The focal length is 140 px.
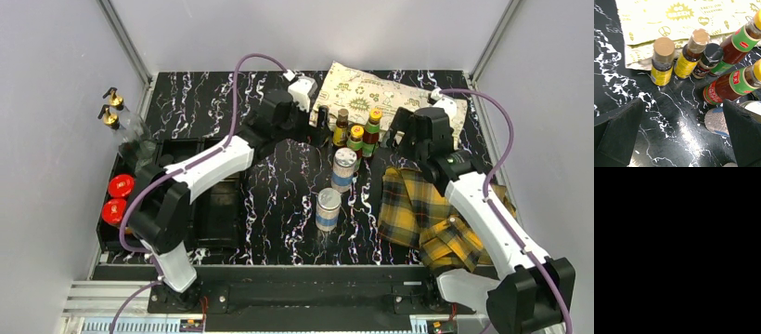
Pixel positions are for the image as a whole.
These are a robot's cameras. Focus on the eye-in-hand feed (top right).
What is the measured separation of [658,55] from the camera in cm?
18.2

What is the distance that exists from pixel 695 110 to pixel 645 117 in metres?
0.114

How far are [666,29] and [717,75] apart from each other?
0.551ft

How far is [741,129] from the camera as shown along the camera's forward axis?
0.099 m

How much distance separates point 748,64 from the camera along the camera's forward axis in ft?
1.224

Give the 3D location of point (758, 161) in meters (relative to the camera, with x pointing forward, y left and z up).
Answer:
(0.077, -0.048, -0.047)

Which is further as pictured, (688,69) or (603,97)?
(603,97)

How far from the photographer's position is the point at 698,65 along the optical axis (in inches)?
11.24

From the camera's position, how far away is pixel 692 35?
0.192 m

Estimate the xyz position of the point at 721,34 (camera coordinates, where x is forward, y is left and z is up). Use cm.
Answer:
(33.6, -11.2, 12.4)

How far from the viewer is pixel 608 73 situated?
312mm

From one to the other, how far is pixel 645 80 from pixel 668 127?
11.8 cm

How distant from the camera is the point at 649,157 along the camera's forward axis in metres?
0.282

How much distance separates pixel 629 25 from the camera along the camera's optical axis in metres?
0.313

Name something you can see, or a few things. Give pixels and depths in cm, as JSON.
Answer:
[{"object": "tiny dark bottle", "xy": [709, 59], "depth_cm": 23.8}]

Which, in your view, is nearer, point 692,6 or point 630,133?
point 630,133

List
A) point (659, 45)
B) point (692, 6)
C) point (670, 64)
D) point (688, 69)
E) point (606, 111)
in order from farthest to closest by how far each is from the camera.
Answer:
point (692, 6), point (606, 111), point (688, 69), point (670, 64), point (659, 45)

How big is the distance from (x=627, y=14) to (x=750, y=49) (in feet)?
0.910
